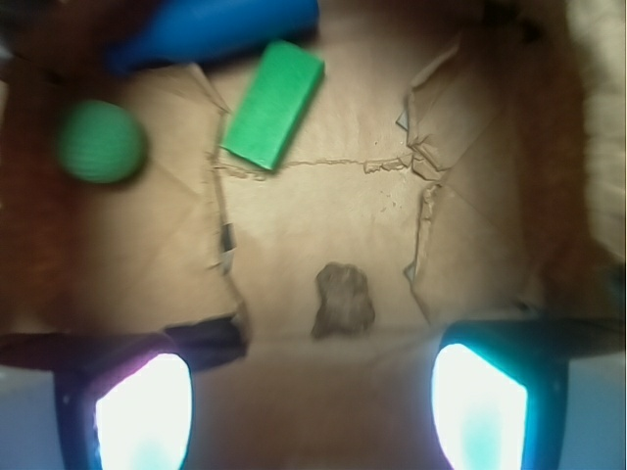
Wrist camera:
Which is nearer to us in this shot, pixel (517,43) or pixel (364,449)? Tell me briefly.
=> Pixel (517,43), I think.
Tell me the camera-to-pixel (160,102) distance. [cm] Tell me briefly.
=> I'd say 17.6 cm.
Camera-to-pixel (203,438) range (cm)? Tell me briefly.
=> Approximately 17.5 cm.
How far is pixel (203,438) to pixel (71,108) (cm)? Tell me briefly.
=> About 18.9 cm, straight-line.
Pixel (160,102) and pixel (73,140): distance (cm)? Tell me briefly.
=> Roughly 5.1 cm.
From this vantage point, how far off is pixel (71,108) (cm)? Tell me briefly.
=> 15.4 cm from the camera.
